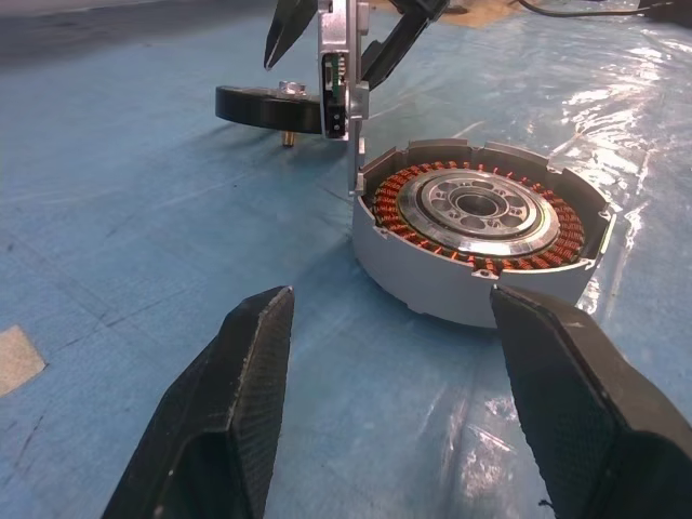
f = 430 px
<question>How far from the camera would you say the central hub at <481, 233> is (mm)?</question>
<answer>~148 millimeters</answer>
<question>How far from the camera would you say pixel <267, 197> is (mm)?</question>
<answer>~211 millimeters</answer>
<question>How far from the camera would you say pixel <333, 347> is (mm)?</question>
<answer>~142 millimeters</answer>
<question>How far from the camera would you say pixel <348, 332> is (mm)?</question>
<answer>~148 millimeters</answer>
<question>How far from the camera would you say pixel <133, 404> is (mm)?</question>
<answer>~123 millimeters</answer>
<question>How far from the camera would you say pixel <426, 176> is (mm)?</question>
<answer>~176 millimeters</answer>
